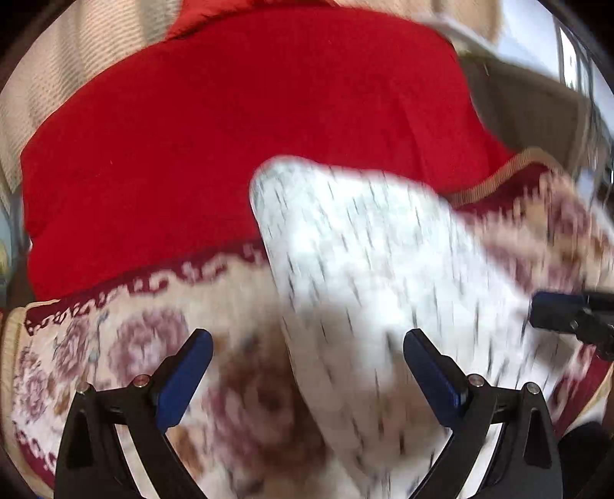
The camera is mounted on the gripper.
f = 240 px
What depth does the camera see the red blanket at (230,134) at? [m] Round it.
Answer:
0.35
